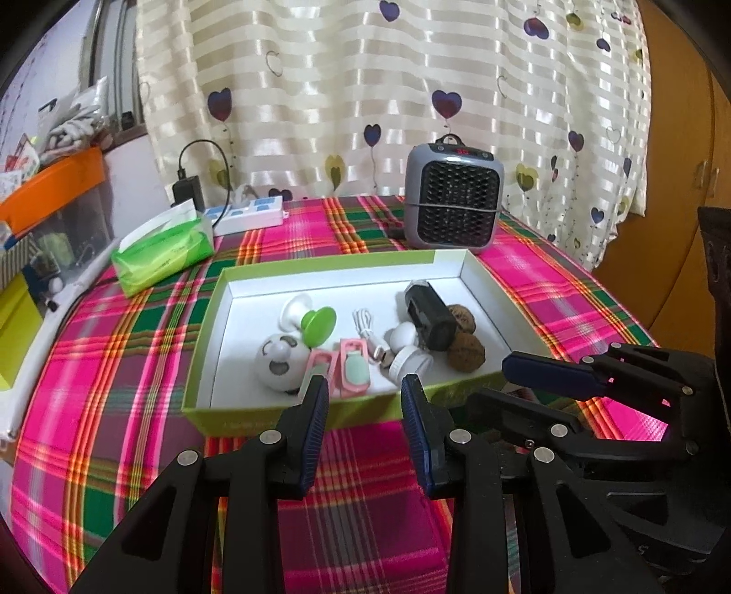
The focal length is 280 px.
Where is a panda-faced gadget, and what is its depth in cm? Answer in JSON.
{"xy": [280, 362], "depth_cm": 17.5}
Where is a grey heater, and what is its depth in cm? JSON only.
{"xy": [452, 182], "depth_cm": 27.6}
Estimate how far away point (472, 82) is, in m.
0.391
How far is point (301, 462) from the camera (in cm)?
7.0
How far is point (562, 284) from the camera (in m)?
0.300
